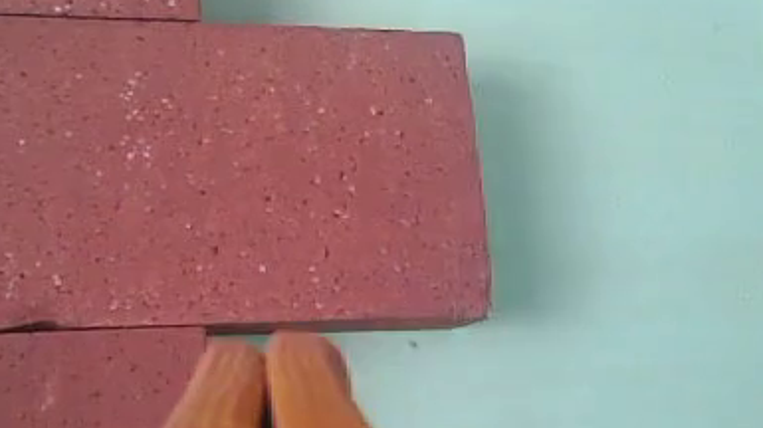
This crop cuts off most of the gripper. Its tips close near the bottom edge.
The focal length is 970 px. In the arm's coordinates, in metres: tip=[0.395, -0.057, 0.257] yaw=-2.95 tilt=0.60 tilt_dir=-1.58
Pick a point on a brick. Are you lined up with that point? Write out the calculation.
Brick: pixel (68, 173)
Spot straight below the gripper: (172, 386)
Gap right in the picture ≈ -0.041 m
Gap up in the picture ≈ 0.076 m
Picture right, in the arm's axes = (cos(yaw), sin(yaw)) = (cos(-2.95), sin(-2.95)) = (-0.982, -0.190)
Picture up, in the arm's axes = (-sin(yaw), cos(yaw)) = (0.190, -0.982)
Move = gap right × picture right + gap up × picture up = -0.041 × (-0.982, -0.190) + 0.076 × (0.190, -0.982) = (0.055, -0.067) m
New position = tip + move = (0.395, -0.057) + (0.055, -0.067) = (0.450, -0.124) m
Length of the move = √(0.055² + (-0.067)²) = 0.087 m
Lined up (within 0.02 m)? 0.087 ≥ 0.02, so no
